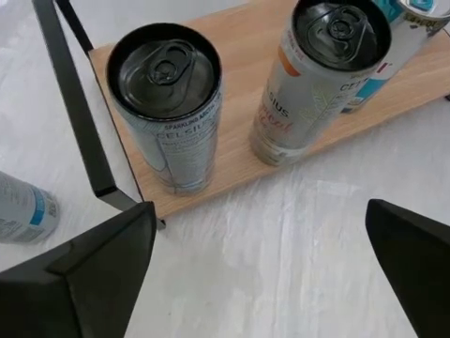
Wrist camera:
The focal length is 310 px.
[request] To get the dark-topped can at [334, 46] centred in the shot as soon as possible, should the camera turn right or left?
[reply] right
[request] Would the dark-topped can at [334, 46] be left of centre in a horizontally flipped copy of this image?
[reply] yes
